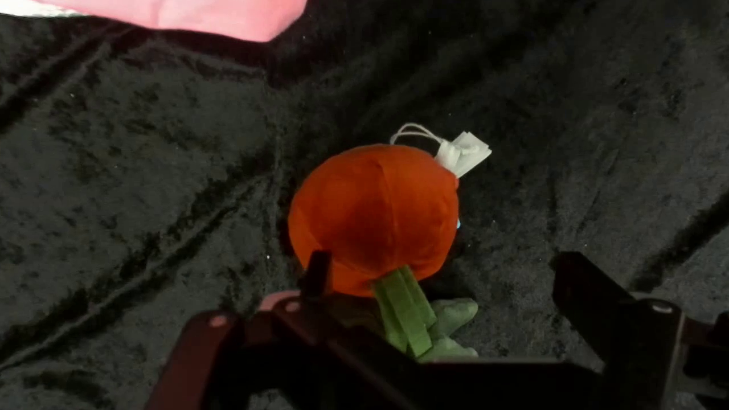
The point at [122, 87] sits 21.1 cm from the camera.
Looking through the camera, the point at [141, 85] is about 21.1 cm away.
The distance between the camera and the point at [42, 285] comes out to 24.1 cm.
The distance between the lens and the point at [181, 285] is 25.1 cm.
